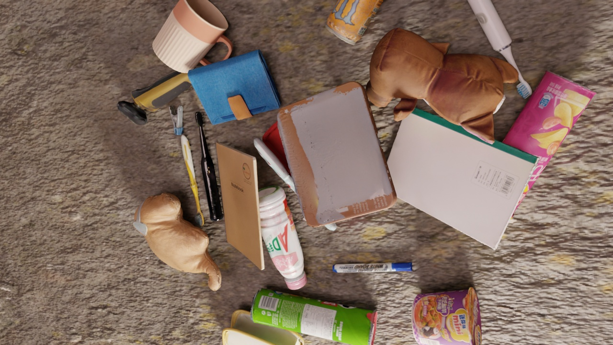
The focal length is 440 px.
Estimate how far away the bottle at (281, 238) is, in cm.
81.5
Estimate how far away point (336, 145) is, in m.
0.557
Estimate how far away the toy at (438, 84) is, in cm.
62.3
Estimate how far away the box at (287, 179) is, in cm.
74.1
